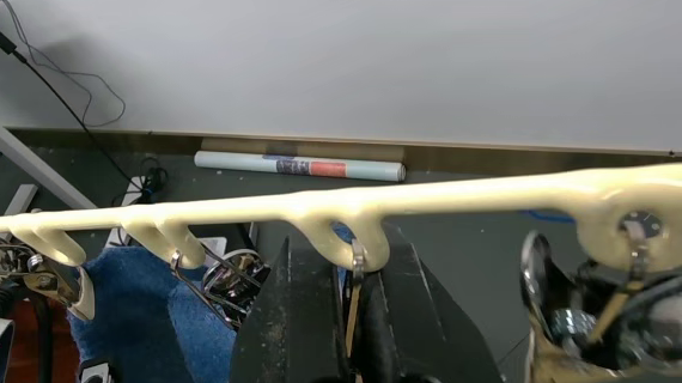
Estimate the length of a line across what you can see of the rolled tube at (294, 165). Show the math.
Physical span ≈ 59.6 cm
Edge pixels: (194, 160), (404, 172)
Span in pixels = √((404 - 194)² + (172 - 160)²) = 210 px
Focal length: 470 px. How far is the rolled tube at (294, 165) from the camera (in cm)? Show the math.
Depth = focal length × physical span / span in pixels = 470 × 59.6 / 210 = 133.4 cm
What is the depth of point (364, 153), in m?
1.228
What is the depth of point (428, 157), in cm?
116.9
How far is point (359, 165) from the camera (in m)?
1.234
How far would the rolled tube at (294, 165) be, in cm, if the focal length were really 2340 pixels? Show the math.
Depth = focal length × physical span / span in pixels = 2340 × 59.6 / 210 = 664.1 cm
